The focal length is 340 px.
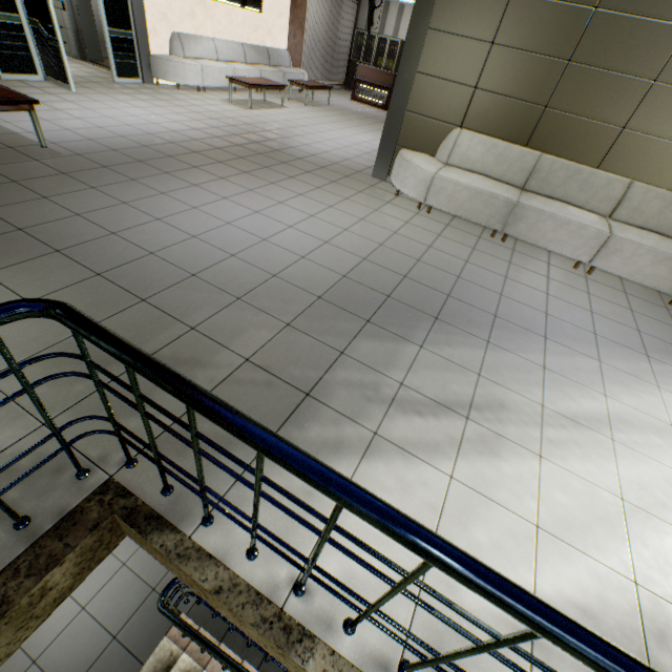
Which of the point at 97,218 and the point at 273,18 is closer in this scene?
the point at 97,218

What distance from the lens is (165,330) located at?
240 cm

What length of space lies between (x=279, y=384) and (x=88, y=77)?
32.9 ft

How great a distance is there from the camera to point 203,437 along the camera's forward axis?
42.0 inches

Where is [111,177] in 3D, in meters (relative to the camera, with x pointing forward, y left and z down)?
(4.08, 2.72, -1.92)

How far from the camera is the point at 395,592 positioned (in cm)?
96

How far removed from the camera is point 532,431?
236 cm

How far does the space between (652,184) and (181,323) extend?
612cm

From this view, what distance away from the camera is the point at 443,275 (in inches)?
151

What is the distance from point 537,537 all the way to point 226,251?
3280 mm

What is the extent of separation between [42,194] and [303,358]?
11.1ft

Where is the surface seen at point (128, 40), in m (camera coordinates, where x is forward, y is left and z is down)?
(7.82, 4.83, -6.88)

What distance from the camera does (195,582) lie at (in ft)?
4.70

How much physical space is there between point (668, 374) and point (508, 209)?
272 cm

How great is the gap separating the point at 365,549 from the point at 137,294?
99.7 inches

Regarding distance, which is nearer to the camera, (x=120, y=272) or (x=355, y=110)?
(x=120, y=272)

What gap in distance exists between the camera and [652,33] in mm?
3889

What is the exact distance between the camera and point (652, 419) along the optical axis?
2.69 meters

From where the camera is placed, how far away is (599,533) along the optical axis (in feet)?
6.19

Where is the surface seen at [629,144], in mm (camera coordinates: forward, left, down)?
(4441, -3879, -2533)

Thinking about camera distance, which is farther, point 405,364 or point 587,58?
point 587,58

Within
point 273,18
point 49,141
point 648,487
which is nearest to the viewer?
point 648,487

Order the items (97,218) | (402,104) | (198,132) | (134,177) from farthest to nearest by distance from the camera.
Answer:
(198,132) → (402,104) → (134,177) → (97,218)
